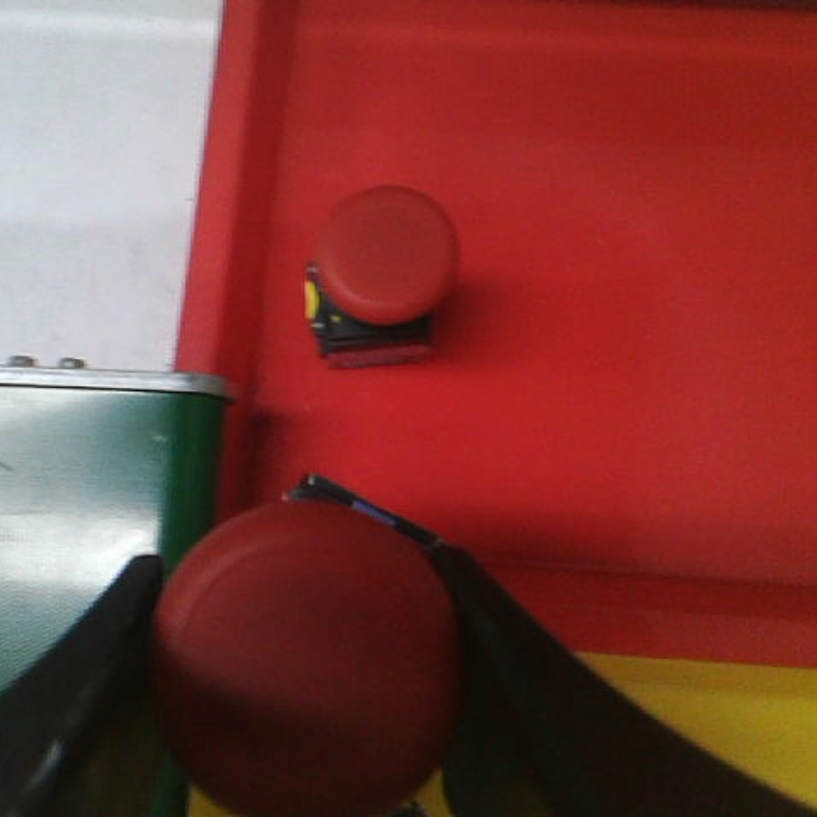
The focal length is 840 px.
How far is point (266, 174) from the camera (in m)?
0.295
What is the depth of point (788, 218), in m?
0.302
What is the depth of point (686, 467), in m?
0.282
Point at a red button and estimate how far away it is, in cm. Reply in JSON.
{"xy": [387, 245], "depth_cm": 22.2}
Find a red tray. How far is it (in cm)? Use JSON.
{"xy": [620, 424], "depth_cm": 28.6}
